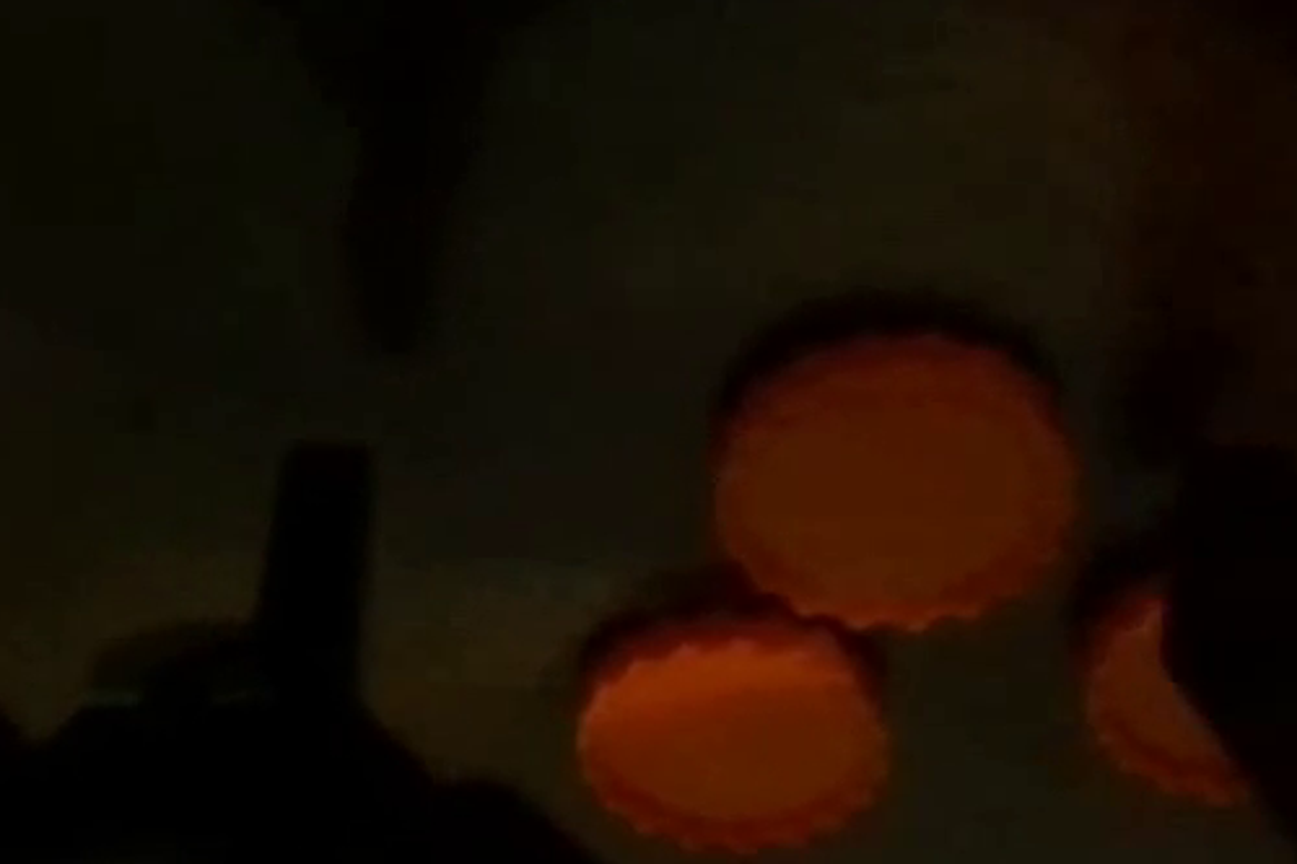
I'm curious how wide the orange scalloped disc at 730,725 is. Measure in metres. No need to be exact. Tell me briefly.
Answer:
To grasp the orange scalloped disc at 730,725, the gripper must open about 0.03 meters.
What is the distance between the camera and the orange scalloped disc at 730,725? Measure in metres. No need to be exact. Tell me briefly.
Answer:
The camera sees the orange scalloped disc at 730,725 at a depth of 0.19 meters.
